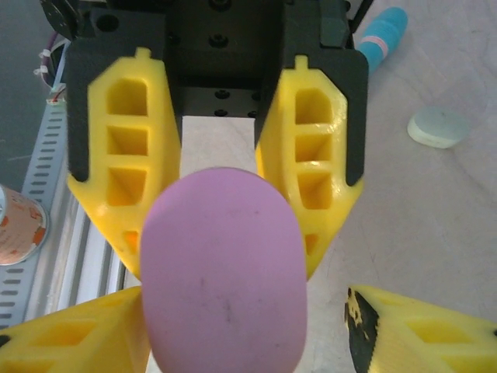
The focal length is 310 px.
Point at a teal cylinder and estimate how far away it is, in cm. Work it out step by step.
Location: (380, 35)
Endpoints: (369, 25), (394, 49)
Apparent span = sqrt((394 - 369)^2 + (49 - 25)^2) = 35 px
Real span ≈ 4.5 cm
Distance = focal length * real span / apparent span = 310 * 4.5 / 35 = 39.9 cm
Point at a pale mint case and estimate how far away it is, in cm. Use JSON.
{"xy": [439, 127], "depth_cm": 33.6}
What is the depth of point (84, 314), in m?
0.07
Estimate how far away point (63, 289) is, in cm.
30.8
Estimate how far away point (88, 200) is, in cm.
8.0
